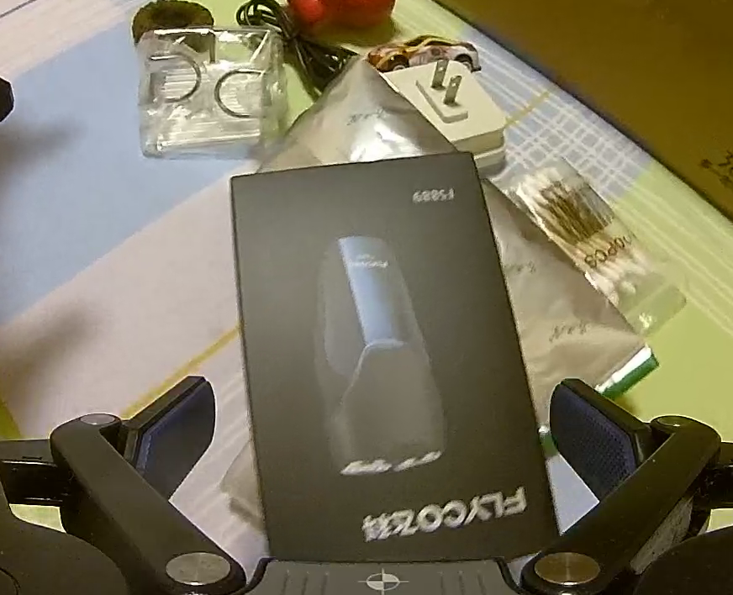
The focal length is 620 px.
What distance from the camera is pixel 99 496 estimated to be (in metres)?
0.073

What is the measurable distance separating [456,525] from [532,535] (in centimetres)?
2.1

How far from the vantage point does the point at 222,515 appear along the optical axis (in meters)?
0.227

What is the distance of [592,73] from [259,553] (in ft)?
1.009

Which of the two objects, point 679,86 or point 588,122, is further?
point 588,122

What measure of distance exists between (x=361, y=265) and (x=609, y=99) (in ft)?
0.784

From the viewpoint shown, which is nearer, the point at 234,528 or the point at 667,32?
the point at 234,528

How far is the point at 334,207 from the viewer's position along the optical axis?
190 millimetres

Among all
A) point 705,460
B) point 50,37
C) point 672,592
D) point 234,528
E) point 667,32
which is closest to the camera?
point 672,592

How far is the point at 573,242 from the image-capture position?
0.281 meters

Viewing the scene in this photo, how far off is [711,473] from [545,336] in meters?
0.153

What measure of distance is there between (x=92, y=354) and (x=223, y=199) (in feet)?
0.319

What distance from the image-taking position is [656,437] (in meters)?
0.094

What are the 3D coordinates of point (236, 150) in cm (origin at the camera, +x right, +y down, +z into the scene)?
(-6.7, -7.4, 31.2)

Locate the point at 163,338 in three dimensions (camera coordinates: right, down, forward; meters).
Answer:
(-0.086, 0.018, 0.259)

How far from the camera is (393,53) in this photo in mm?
322

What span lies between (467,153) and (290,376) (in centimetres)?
9.1

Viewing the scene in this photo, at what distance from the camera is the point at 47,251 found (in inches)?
10.69

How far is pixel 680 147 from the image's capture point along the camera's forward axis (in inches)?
12.68

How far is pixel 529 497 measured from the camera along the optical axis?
0.163 m

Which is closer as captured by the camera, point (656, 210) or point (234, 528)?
point (234, 528)

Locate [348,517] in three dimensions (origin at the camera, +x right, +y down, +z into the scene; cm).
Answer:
(-0.5, 5.8, 15.9)

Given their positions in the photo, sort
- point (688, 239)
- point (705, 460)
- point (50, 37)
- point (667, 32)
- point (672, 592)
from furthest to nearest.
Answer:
point (50, 37) → point (688, 239) → point (667, 32) → point (705, 460) → point (672, 592)
